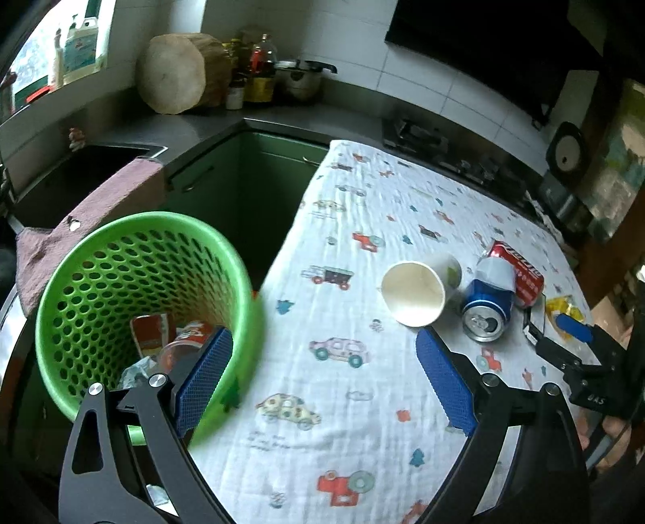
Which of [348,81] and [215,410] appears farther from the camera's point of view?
[348,81]

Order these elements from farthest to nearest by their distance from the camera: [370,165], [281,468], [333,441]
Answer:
[370,165], [333,441], [281,468]

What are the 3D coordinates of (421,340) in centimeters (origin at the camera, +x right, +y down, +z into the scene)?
(4.6, 3.8, 10.8)

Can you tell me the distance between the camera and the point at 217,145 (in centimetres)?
58.5

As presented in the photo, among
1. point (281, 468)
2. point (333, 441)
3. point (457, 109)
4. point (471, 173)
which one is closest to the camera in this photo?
point (281, 468)

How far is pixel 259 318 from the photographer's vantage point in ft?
0.737

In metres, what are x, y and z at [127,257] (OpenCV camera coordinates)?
(-0.278, -0.004, 0.269)

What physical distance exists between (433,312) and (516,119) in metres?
1.324

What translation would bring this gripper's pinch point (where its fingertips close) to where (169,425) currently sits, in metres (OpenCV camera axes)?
(-0.043, 0.011, -0.084)

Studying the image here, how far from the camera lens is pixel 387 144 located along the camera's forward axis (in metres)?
0.716

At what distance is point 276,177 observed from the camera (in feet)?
2.581

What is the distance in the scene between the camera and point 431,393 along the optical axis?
203mm

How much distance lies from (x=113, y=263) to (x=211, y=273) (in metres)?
0.155

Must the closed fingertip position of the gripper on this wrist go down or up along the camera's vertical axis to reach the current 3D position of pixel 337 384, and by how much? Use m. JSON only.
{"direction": "down", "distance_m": 0.073}

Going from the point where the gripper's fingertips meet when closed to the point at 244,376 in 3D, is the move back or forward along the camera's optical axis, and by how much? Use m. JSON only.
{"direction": "forward", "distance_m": 0.053}

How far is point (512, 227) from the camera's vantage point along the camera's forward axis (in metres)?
0.517

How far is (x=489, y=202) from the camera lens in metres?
0.583

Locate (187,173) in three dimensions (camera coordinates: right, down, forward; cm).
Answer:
(-32.4, -20.4, 49.7)

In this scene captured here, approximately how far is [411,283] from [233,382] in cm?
18.7

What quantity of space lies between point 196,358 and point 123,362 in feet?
1.223

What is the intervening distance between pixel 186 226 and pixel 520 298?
0.478 meters

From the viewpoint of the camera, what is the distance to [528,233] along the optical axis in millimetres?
529

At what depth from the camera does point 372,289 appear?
0.280 m

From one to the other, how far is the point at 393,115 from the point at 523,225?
79.0 cm

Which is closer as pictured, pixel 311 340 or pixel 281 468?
pixel 281 468

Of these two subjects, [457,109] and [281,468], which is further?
[457,109]

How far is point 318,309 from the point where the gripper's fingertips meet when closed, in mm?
116
